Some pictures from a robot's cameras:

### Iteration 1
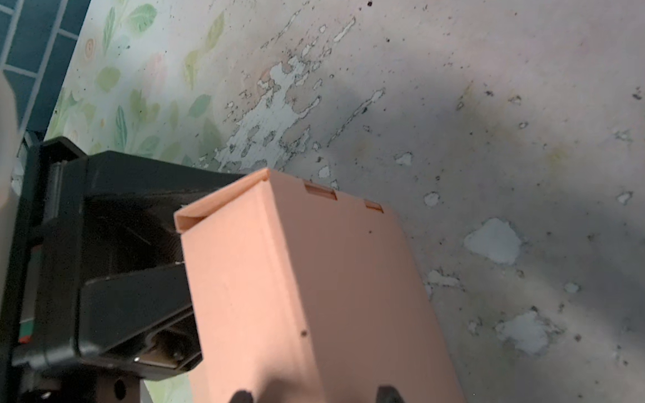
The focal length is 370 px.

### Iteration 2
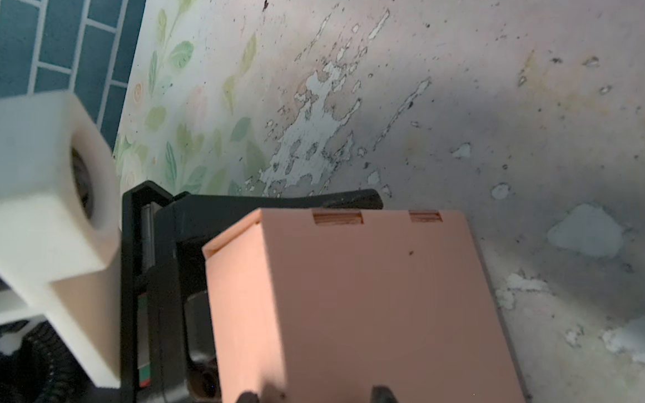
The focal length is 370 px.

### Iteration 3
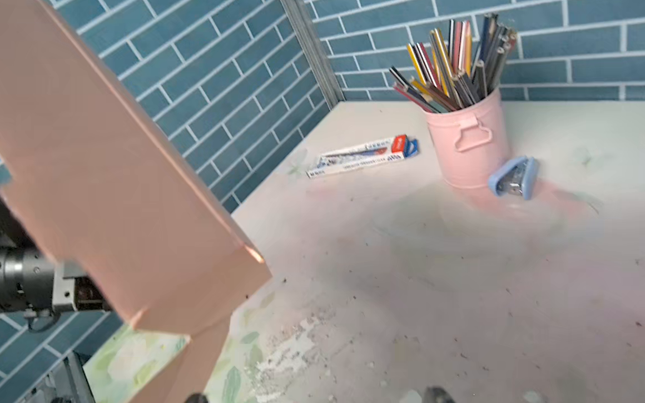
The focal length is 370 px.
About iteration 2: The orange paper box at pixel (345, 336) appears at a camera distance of 101 millimeters.
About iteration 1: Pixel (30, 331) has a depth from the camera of 113 millimeters.
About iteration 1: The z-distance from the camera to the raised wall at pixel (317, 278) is 107 millimeters.
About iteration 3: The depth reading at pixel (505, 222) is 456 millimeters.
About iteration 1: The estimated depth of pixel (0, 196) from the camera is 87 millimeters.
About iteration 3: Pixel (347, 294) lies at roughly 481 millimeters from the camera.
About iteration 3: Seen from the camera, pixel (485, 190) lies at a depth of 503 millimeters.
